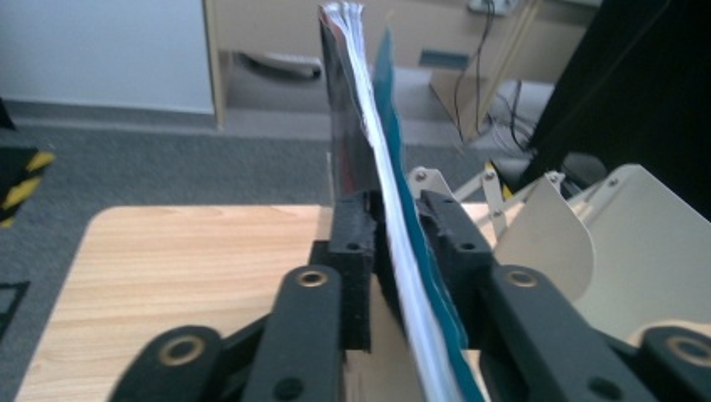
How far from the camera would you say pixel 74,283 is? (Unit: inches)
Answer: I'd say 13.1 in.
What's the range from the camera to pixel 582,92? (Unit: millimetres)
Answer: Approximately 1336 mm.
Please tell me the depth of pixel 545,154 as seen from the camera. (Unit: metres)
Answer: The depth is 1.516 m.
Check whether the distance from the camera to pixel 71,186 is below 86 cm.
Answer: No
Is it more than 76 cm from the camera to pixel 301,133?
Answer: Yes
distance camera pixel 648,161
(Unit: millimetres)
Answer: 1368 mm or so.
